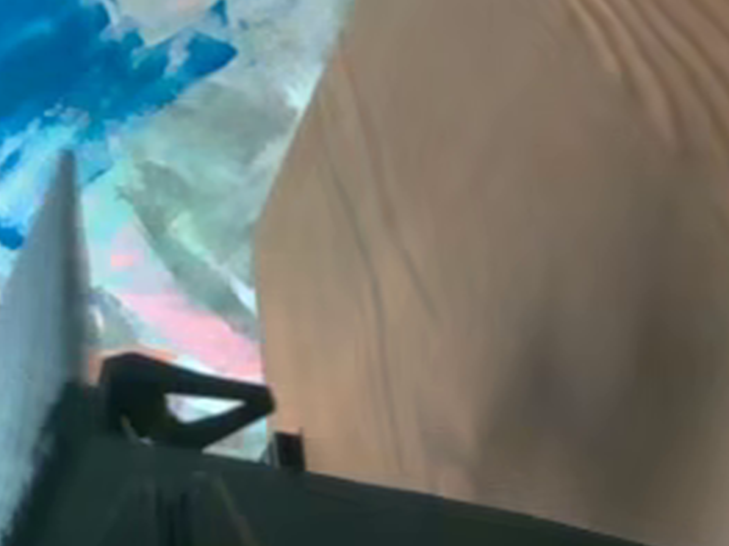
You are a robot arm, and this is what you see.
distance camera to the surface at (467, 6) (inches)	25.0
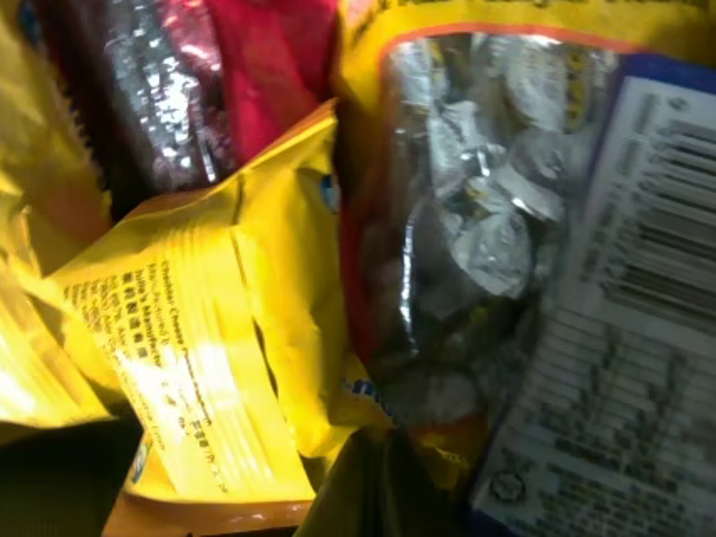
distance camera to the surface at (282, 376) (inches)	3.8
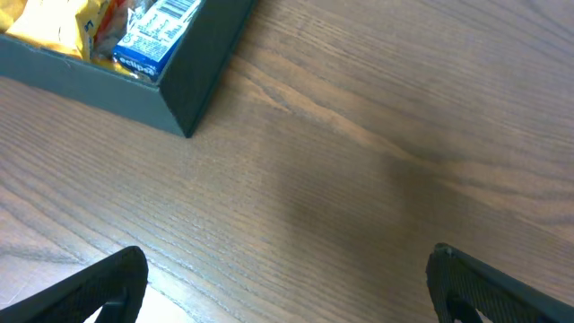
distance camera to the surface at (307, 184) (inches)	9.5
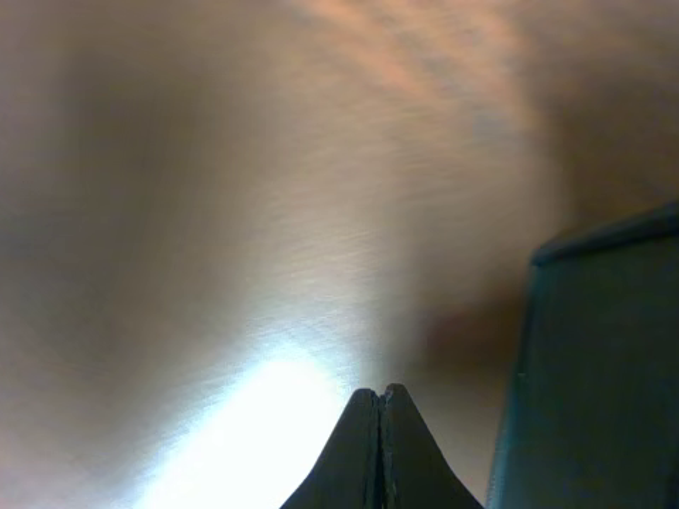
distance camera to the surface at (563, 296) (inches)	4.9
